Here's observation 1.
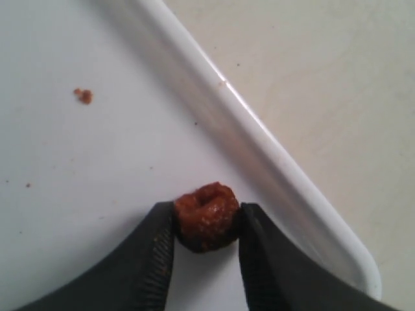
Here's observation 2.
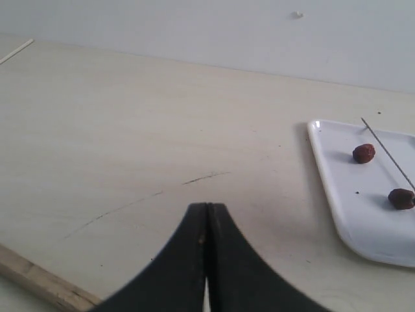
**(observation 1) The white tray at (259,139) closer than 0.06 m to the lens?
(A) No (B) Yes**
A

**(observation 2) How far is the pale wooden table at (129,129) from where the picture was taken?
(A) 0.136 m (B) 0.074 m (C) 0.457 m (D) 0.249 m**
C

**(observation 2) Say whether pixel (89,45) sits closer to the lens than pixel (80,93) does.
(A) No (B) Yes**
A

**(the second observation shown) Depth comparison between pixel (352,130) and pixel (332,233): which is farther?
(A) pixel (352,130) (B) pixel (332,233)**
A

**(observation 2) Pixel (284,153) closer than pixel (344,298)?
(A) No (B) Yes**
A

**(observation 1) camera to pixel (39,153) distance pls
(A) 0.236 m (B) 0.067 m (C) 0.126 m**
C

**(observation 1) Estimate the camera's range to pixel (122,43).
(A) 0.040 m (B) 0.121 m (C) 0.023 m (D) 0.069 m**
B

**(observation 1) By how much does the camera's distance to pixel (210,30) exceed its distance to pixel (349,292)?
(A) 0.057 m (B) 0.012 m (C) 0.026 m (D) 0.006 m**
A

